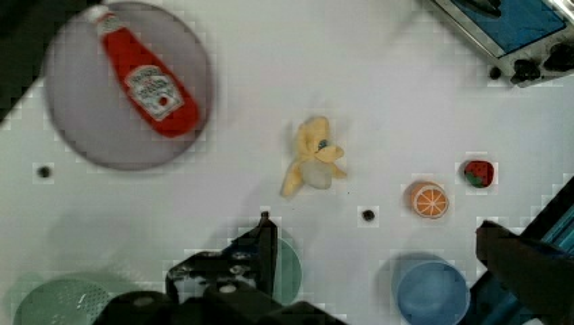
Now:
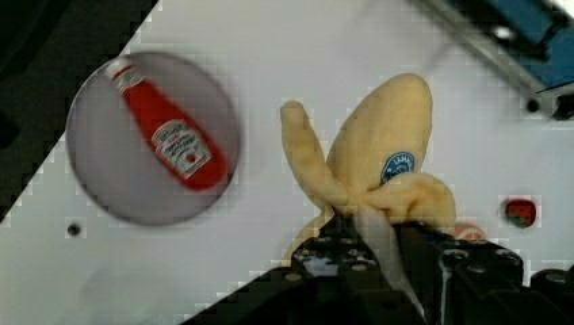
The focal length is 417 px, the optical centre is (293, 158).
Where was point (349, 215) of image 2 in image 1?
moved
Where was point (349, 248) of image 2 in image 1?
on the gripper
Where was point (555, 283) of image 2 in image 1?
on the gripper
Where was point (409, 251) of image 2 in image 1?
moved
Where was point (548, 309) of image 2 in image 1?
on the gripper
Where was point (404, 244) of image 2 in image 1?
moved
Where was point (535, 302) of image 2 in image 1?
on the gripper
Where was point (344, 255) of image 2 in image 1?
on the gripper
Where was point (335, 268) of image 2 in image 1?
on the gripper
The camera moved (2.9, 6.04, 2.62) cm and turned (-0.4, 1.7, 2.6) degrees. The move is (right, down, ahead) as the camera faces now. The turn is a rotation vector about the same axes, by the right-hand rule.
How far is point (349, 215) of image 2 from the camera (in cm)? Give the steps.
In image 1: it moved, so can't triangulate
Estimated depth ≈ 16.6 cm
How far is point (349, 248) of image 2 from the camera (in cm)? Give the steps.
In image 1: it moves with the camera, so can't triangulate
Estimated depth ≈ 13.0 cm
